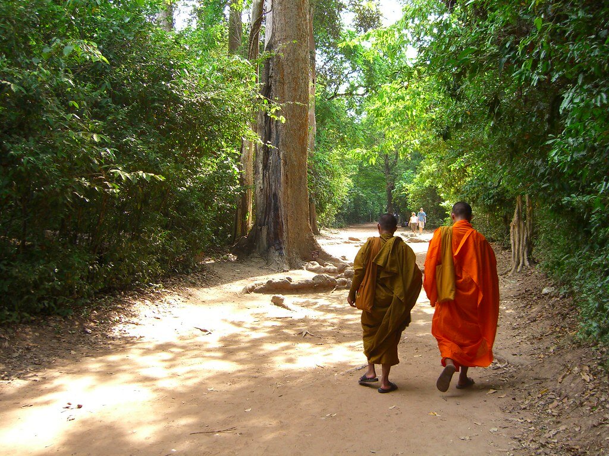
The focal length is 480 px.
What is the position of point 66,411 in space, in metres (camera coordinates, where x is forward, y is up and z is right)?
(4.08, -1.56, -2.02)

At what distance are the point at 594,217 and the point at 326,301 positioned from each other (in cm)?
582

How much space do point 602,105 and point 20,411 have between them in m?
5.19

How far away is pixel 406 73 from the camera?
8.83 metres

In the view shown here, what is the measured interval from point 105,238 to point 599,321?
6418mm

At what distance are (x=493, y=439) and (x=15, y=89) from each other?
539cm

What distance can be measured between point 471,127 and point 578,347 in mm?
3871

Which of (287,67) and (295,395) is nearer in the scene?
(295,395)

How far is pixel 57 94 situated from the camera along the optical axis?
585cm

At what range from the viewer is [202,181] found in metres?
10.1

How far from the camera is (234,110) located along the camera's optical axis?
897cm

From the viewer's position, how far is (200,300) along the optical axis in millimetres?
8945

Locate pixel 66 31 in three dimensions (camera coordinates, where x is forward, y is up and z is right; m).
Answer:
(6.45, 2.64, -3.18)

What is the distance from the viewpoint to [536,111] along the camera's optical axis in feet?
19.2

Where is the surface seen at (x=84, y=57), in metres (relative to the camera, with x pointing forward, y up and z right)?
(6.04, 2.14, -2.75)

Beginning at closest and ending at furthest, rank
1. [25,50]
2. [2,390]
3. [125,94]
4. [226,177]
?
[2,390] < [25,50] < [125,94] < [226,177]

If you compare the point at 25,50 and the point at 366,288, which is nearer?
the point at 366,288

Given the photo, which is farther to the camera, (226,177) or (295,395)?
(226,177)

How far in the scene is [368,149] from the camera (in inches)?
693

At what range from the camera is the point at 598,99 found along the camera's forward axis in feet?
10.7

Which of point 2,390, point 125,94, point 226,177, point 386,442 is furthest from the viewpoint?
point 226,177

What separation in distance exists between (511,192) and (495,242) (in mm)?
7025

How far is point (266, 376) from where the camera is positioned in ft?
17.3
